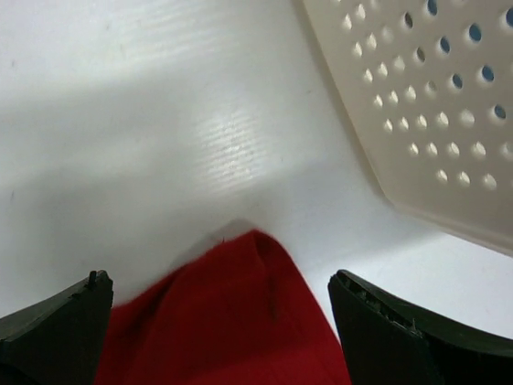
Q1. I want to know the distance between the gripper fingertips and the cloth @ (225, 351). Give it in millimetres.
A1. 65 mm

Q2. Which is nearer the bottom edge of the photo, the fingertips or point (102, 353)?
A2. point (102, 353)

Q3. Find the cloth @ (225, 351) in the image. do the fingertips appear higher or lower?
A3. higher

